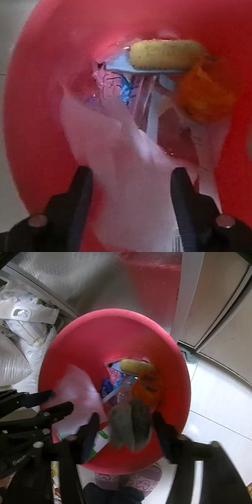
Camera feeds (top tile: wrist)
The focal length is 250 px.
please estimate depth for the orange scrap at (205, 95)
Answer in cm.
24.1 cm
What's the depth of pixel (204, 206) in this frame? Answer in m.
0.091 m
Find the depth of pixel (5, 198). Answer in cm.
29.8 cm
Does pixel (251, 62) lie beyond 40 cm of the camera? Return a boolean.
false
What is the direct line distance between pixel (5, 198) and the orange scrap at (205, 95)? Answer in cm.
27.4 cm
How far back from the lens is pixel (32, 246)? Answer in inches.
2.6 in
